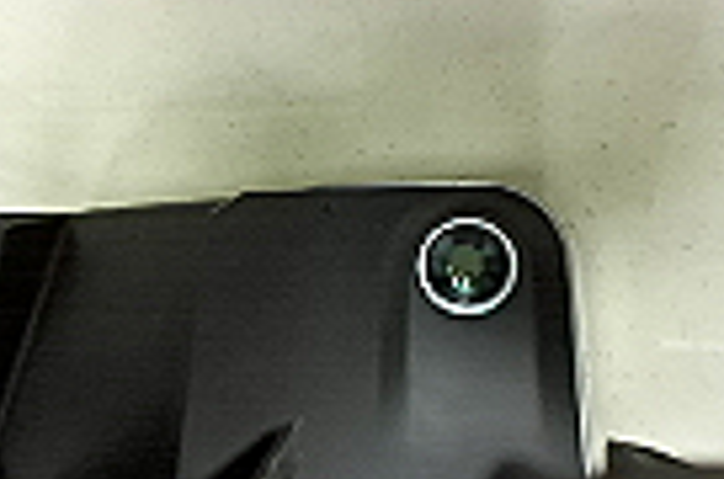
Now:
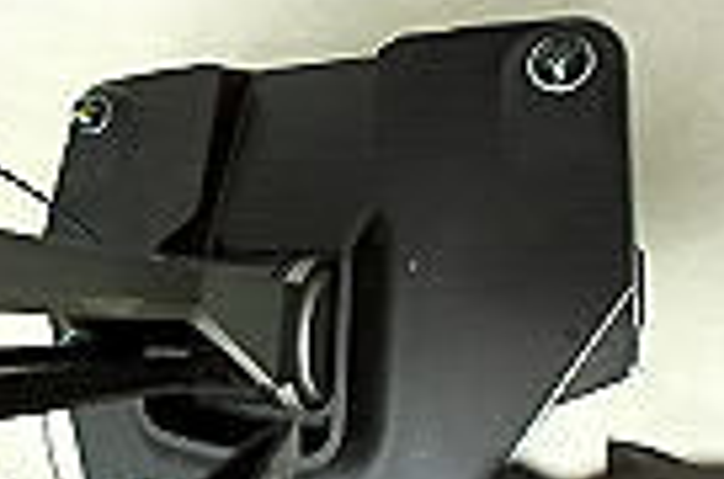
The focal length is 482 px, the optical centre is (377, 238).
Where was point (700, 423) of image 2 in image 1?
out of view
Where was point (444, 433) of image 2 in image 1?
out of view
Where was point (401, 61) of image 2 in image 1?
[233, 235]
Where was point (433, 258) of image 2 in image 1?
out of view
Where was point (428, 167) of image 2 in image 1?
[266, 422]
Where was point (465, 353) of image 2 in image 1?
out of view
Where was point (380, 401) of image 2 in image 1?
out of view
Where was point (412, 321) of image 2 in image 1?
out of view
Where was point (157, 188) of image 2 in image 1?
out of view
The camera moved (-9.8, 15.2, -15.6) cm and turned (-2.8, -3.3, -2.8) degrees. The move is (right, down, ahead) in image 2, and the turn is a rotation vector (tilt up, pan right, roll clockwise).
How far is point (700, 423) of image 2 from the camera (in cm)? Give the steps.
In image 1: out of view, so can't triangulate
Depth by eye: about 56.3 cm
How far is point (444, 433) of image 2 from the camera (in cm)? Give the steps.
In image 1: out of view, so can't triangulate
Depth by eye: about 37.8 cm
